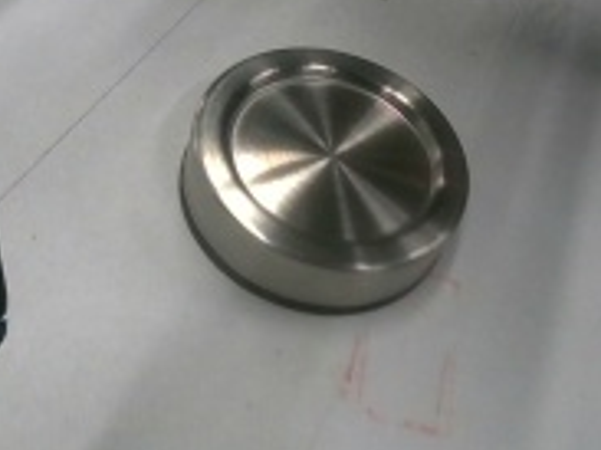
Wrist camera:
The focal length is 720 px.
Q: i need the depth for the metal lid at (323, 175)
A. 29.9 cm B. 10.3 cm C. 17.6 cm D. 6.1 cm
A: C.
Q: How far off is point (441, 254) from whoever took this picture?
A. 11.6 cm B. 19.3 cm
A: B.
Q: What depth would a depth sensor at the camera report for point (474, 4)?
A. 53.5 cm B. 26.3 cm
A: B.
